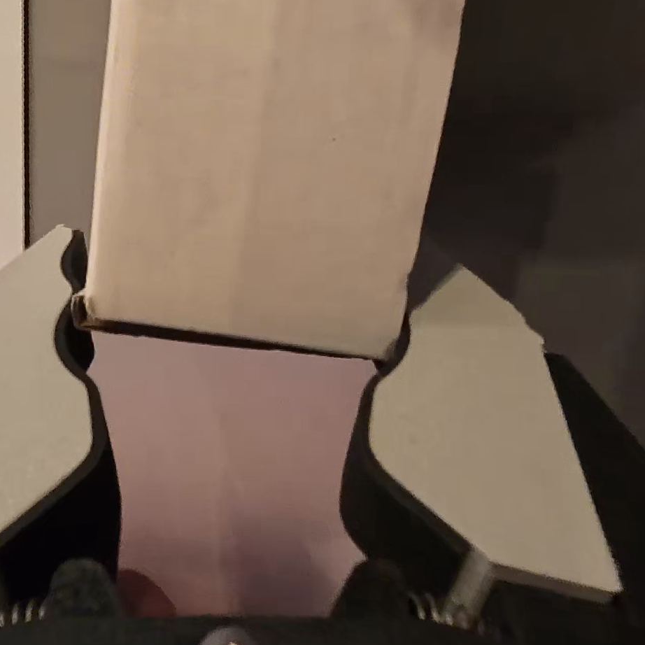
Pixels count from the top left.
| farther one between the spot at (266, 347) and the spot at (200, 351) | The spot at (200, 351) |
| closer one (the spot at (584, 15), the spot at (126, 370)) | The spot at (584, 15) |
| point-to-point distance the spot at (422, 71)–the spot at (125, 247) | 5.2 centimeters |
